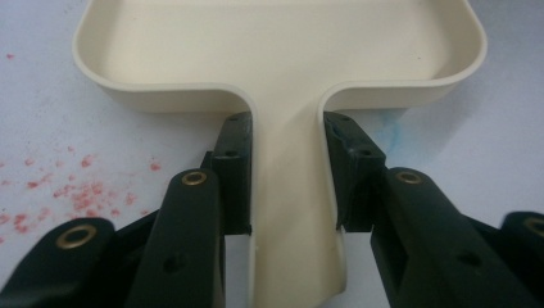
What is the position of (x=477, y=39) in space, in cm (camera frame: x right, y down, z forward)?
(7.9, -4.4, 10.7)

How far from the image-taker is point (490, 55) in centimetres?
15.1

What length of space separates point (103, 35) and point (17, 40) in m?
0.075

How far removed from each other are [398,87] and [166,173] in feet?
0.340

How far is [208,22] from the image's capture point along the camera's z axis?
5.02 inches

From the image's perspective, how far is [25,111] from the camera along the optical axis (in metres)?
0.138

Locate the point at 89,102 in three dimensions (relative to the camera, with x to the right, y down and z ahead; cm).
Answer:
(-9.2, -2.6, 13.9)

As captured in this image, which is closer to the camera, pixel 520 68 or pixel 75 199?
pixel 75 199

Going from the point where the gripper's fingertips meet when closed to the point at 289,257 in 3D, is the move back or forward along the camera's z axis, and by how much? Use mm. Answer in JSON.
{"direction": "back", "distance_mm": 19}

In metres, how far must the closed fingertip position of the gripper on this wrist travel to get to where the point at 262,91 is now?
0.023

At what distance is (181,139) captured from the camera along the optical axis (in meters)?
0.134

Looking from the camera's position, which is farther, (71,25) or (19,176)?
(71,25)

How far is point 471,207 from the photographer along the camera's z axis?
128 mm

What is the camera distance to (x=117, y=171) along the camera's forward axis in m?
0.129

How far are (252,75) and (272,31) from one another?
0.091ft

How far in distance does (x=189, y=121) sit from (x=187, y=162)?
0.069ft

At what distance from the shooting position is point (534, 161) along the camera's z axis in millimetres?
135

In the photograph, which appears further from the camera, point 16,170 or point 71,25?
point 71,25

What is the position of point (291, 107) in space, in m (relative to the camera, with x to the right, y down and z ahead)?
(0.008, -0.019, 0.110)

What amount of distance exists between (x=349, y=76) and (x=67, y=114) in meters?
0.136

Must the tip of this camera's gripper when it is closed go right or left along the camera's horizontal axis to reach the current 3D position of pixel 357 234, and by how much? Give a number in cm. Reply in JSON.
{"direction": "right", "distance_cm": 3.1}

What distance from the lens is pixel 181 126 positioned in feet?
0.447

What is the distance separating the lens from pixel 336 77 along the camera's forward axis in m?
0.116

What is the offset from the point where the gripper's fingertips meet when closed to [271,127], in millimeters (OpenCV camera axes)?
(-5, -6, 0)

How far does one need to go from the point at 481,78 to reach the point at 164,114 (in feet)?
0.545
